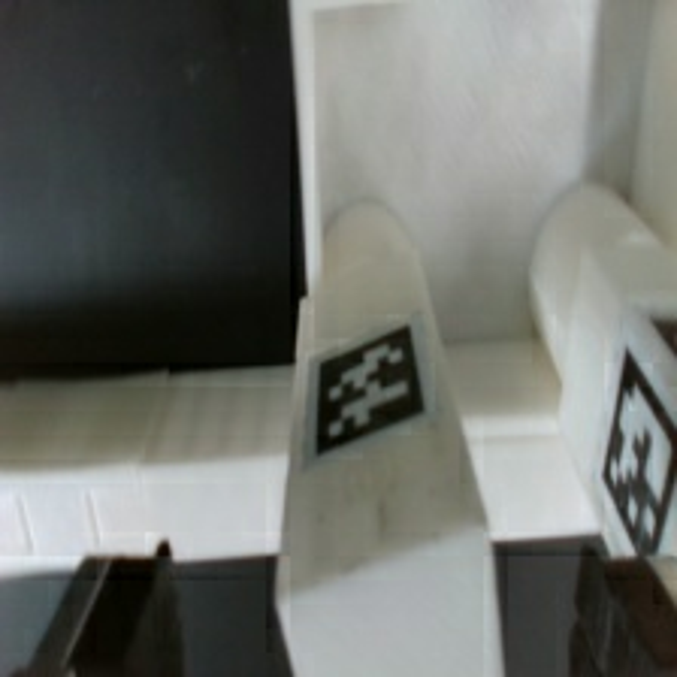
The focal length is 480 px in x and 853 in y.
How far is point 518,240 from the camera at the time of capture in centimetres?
14.8

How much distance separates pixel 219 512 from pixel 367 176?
70 millimetres

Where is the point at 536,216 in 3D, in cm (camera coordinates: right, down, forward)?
(5.9, -2.0, 14.6)

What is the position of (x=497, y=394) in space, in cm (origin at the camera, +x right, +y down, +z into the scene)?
(4.5, 1.0, 14.0)

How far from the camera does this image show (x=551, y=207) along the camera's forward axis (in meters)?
0.146

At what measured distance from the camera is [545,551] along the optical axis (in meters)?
0.184

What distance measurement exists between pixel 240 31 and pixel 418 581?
10.1 centimetres

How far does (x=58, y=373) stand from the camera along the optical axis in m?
0.157

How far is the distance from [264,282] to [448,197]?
0.194ft

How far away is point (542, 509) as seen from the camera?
0.464 ft

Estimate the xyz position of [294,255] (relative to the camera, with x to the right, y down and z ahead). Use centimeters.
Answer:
(-1.5, -1.4, 14.9)

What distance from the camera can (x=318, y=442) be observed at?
3.37 inches

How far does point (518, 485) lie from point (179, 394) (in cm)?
10.5

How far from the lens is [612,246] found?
0.122 meters

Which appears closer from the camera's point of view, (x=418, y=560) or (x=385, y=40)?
(x=418, y=560)

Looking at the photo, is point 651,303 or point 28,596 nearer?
point 651,303

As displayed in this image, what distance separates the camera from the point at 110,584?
0.075m

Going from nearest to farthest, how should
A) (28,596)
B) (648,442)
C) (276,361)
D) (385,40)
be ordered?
1. (648,442)
2. (385,40)
3. (276,361)
4. (28,596)

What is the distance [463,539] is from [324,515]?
0.070 ft

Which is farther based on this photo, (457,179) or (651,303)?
(457,179)

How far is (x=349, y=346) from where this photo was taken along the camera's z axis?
10.2 cm

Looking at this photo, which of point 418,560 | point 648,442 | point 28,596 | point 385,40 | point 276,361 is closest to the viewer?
point 418,560

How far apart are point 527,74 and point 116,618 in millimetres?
125
